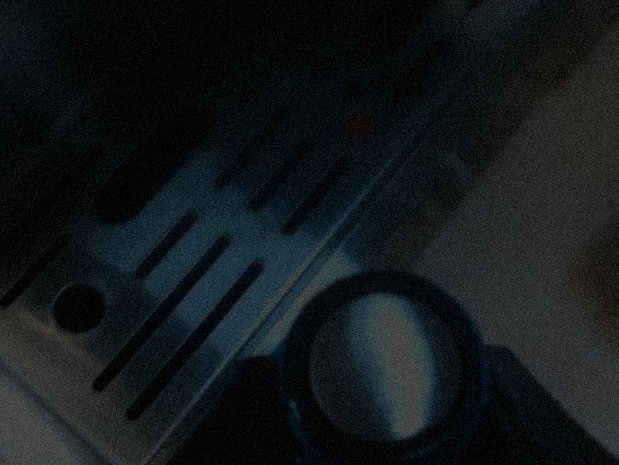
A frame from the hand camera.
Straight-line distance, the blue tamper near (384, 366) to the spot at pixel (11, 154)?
About 23 centimeters
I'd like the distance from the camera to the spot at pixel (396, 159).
About 27 centimeters
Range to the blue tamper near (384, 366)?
About 9 centimeters
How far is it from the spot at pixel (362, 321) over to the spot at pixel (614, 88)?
About 27 centimeters
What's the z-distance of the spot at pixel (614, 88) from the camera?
About 32 centimeters
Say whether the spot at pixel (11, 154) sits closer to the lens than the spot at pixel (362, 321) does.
Nope
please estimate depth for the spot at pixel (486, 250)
About 31 centimeters
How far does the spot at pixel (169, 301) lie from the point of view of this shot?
About 26 centimeters
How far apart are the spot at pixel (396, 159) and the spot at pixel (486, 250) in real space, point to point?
About 7 centimeters
